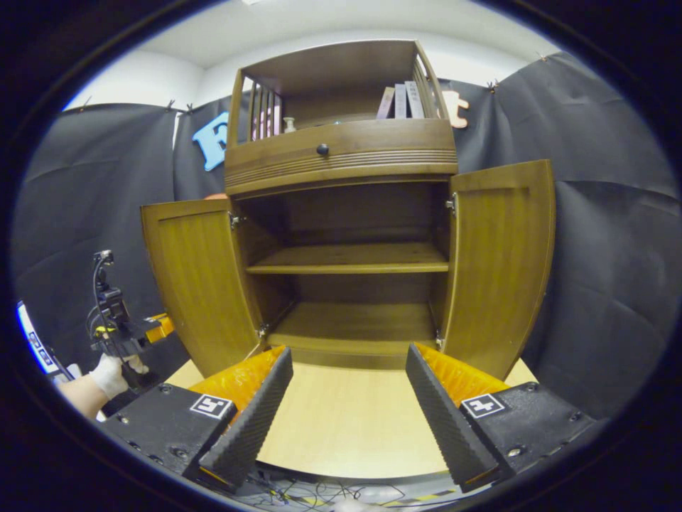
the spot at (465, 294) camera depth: 40.0 centimetres.
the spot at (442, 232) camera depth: 56.5 centimetres.
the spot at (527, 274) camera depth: 20.2 centimetres.
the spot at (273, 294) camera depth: 75.1 centimetres.
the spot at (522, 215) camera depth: 20.4 centimetres.
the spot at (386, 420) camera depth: 40.4 centimetres.
